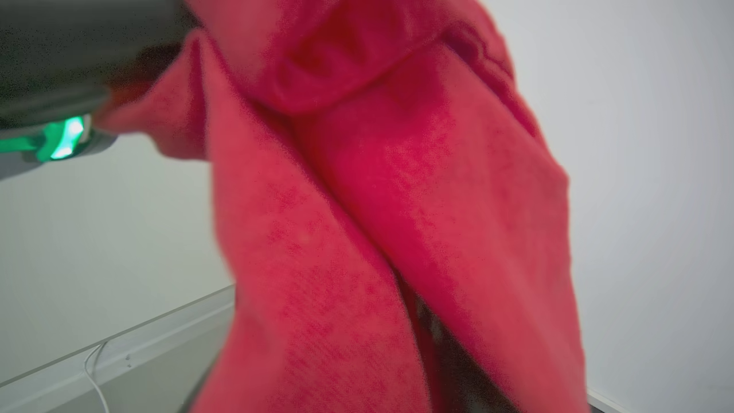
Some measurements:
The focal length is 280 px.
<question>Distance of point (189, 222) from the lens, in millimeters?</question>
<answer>624</answer>
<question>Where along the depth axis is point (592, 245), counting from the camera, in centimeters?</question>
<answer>46.4</answer>
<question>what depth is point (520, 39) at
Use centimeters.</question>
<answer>45.8</answer>
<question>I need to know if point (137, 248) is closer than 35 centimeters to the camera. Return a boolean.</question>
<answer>false</answer>
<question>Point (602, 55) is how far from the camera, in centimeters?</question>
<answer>39.2</answer>
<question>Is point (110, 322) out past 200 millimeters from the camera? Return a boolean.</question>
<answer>true</answer>
